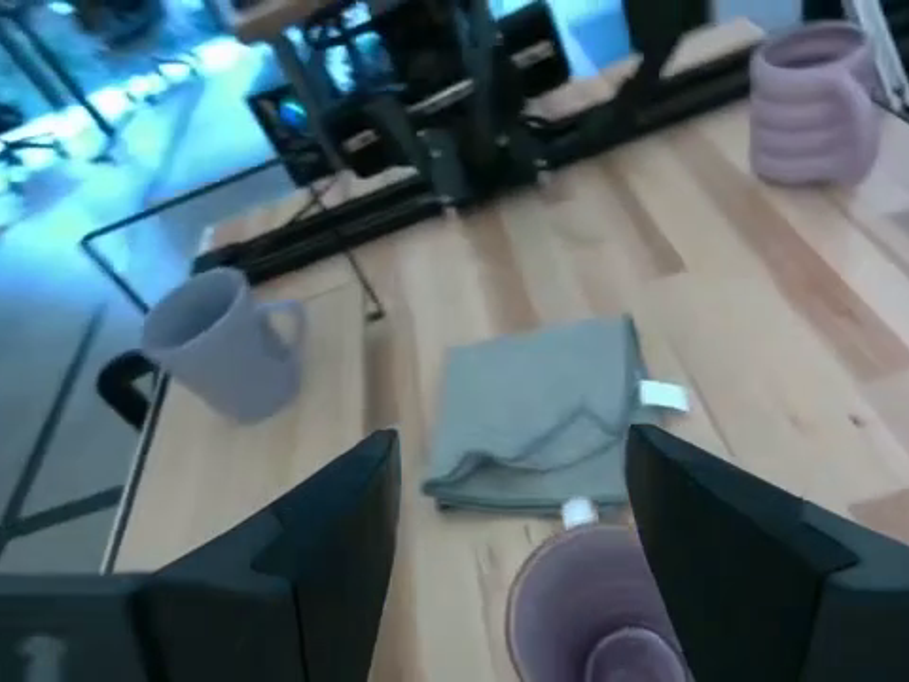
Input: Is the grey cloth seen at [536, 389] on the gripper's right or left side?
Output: Right
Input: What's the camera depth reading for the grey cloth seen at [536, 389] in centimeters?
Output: 45.6 centimetres
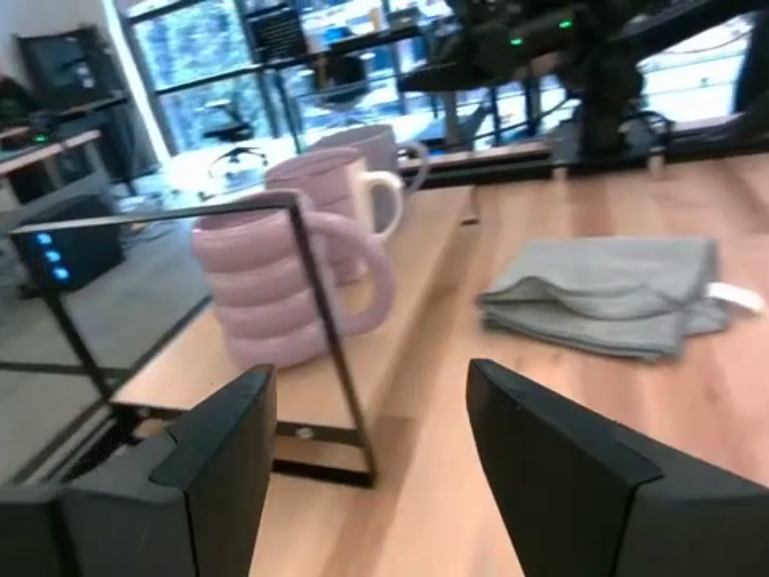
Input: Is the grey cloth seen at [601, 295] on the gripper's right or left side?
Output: Right
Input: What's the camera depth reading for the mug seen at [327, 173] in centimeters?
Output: 40.2 centimetres
